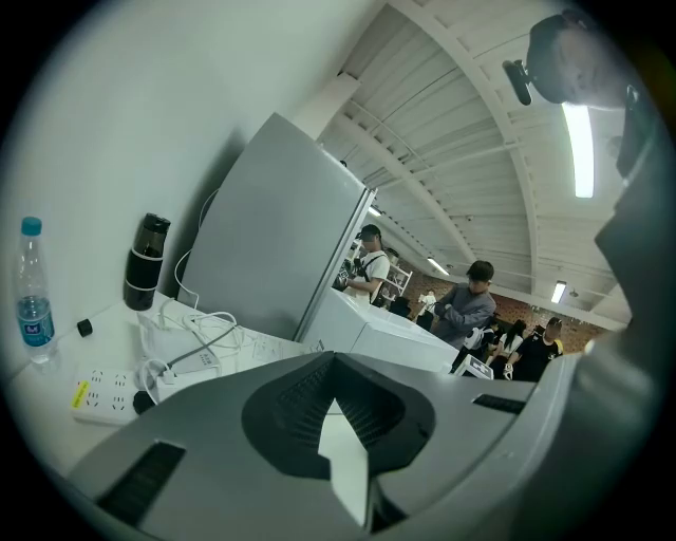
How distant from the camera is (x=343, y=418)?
12.36 inches

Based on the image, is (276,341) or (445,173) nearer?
(276,341)

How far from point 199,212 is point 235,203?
17.2cm

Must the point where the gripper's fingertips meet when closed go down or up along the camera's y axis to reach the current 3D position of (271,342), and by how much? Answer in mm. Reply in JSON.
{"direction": "down", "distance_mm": 194}

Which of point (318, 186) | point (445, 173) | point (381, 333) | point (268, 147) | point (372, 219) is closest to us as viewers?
point (381, 333)

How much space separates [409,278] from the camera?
3.75m

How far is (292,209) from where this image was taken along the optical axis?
53.9cm

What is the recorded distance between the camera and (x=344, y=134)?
1.88 m

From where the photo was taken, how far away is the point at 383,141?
1.74 m

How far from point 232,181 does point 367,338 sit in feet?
1.92

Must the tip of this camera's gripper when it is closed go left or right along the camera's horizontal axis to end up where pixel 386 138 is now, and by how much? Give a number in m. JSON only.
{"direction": "right", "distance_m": 0.633}

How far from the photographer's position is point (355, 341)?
0.32 m

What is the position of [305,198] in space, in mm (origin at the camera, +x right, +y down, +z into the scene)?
(-117, -273, 553)

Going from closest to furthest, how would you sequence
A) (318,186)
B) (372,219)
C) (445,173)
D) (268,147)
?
(268,147) → (318,186) → (445,173) → (372,219)

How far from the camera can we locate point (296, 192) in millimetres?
529

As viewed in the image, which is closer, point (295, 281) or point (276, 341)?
point (276, 341)

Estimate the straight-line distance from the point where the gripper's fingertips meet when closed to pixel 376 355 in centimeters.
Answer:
25.2

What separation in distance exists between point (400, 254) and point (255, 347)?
4.12 metres

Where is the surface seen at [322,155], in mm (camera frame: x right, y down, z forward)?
(-57, -450, 538)

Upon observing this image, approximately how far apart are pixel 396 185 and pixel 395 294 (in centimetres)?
253.0

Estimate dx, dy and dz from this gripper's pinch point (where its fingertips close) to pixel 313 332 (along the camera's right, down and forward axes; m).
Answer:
(-0.092, 0.158, 0.420)

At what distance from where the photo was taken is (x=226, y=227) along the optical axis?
0.44m

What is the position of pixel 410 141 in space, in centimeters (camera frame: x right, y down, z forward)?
(90.3, -162.0, 154.5)

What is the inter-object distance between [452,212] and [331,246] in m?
2.88

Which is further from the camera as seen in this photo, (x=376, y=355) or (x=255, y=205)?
(x=255, y=205)

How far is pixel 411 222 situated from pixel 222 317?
383.4 cm

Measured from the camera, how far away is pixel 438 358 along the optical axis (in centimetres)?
41.7
